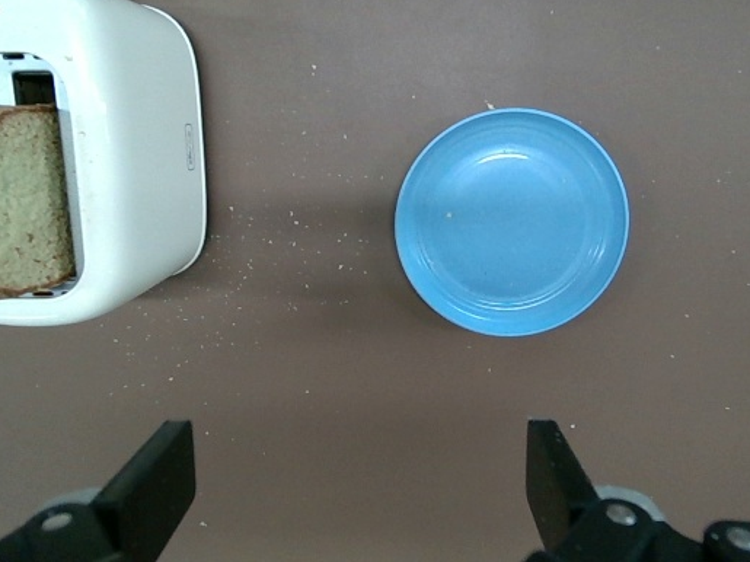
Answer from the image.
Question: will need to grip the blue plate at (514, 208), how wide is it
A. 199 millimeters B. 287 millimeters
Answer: A. 199 millimeters

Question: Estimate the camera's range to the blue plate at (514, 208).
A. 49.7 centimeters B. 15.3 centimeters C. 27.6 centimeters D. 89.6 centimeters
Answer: A. 49.7 centimeters

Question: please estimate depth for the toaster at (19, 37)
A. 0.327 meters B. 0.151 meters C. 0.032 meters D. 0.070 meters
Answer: A. 0.327 meters

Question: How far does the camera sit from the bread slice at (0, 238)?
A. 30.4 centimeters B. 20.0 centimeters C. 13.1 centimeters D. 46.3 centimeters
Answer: A. 30.4 centimeters

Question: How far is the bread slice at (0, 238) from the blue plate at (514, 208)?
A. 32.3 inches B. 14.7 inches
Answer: B. 14.7 inches

